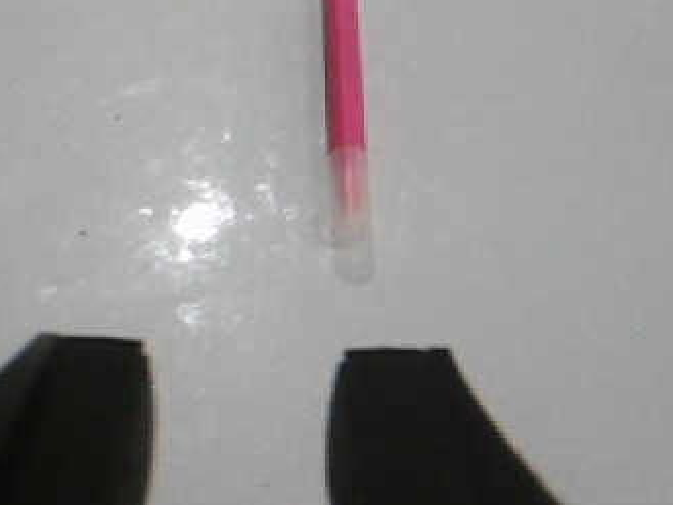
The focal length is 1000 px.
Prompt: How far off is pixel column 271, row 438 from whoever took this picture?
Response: Approx. 34.1 cm.

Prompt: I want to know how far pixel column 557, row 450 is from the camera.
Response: Approx. 34.4 cm.

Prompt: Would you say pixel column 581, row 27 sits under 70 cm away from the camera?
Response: Yep.

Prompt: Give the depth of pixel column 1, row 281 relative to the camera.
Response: Approx. 36.6 cm.

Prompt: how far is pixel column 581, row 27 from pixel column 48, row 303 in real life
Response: Approx. 25.0 cm.

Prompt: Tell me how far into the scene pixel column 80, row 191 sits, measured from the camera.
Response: Approx. 38.6 cm.

